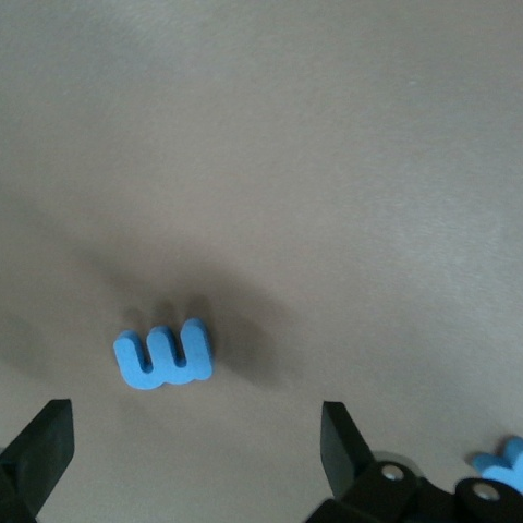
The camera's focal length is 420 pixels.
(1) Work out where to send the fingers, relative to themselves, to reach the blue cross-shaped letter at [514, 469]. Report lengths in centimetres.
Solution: 13.5 to the right, then 2.6 down, then 1.3 forward
